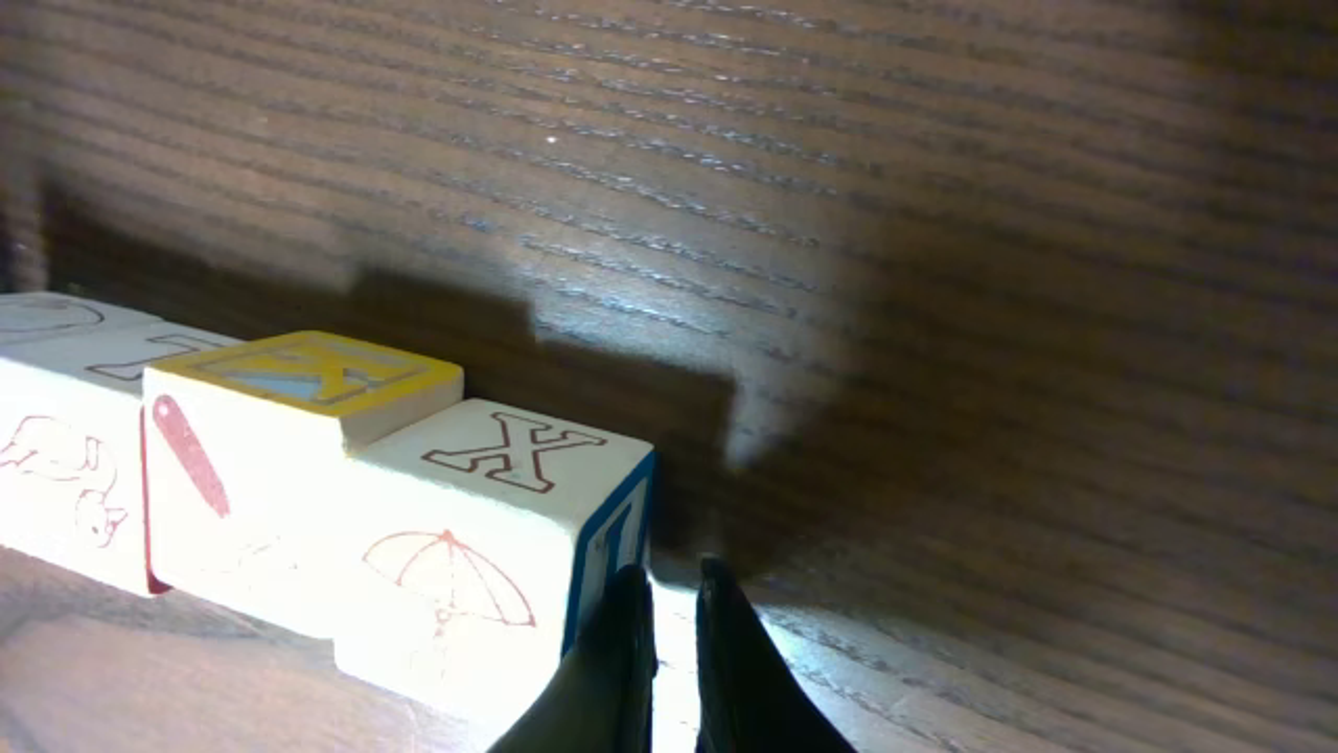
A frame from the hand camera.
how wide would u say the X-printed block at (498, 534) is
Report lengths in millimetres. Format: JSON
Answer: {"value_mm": 31}
